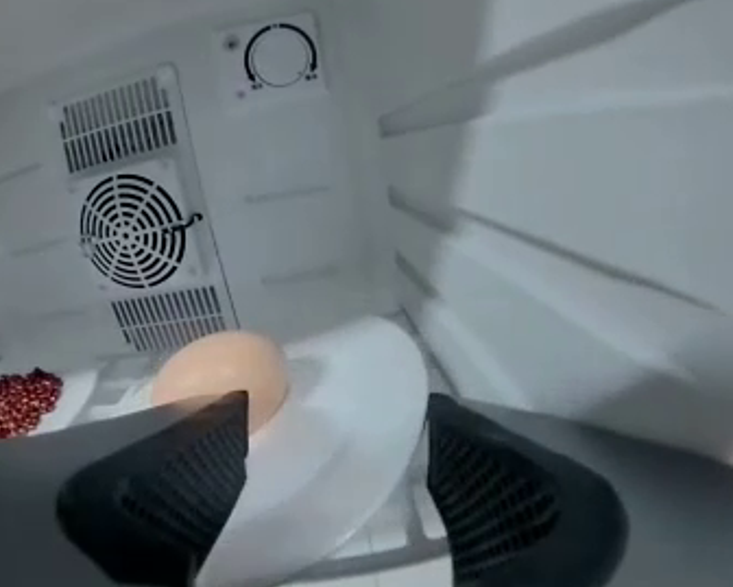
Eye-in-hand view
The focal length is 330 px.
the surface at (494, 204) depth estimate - 8 centimeters
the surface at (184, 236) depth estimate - 20 centimeters
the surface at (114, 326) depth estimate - 22 centimeters
